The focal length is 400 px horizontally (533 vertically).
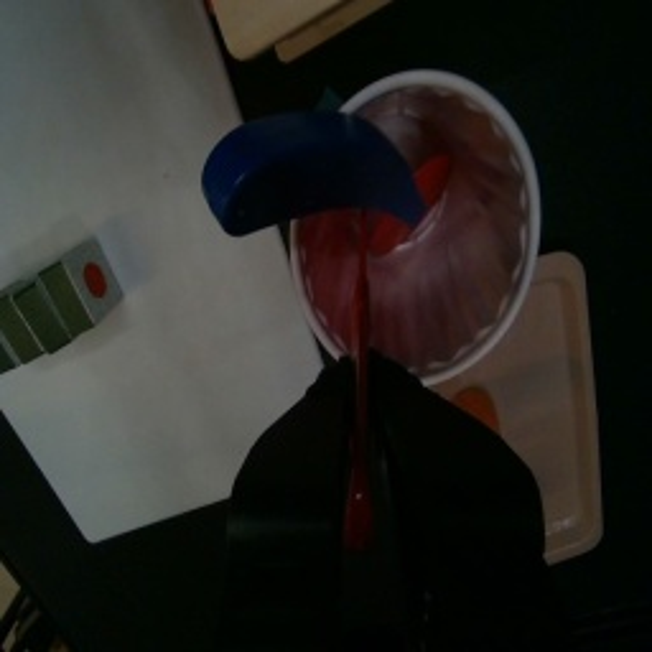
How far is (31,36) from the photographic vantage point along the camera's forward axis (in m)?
0.25

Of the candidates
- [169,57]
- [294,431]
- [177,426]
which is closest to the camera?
[294,431]

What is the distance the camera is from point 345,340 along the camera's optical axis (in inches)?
7.82

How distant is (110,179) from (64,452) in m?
0.20

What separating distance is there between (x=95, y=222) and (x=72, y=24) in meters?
0.09

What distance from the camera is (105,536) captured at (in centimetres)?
38.2

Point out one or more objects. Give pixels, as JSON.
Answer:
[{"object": "blue spoon", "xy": [306, 164]}]

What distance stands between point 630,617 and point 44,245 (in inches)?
22.91

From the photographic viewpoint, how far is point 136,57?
0.817ft

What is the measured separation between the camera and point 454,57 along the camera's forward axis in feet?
0.81

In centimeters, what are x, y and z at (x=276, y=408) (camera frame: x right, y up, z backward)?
(-4.3, -5.2, -33.0)

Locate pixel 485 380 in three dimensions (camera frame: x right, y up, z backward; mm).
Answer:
(125, -34, -318)

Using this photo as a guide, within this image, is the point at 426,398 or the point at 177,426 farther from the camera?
the point at 177,426

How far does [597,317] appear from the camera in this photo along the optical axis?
29.7 centimetres

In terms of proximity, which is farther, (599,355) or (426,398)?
(599,355)

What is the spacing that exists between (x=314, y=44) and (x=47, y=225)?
0.700 feet

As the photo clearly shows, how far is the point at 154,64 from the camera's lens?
0.25m

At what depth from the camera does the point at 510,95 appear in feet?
0.83
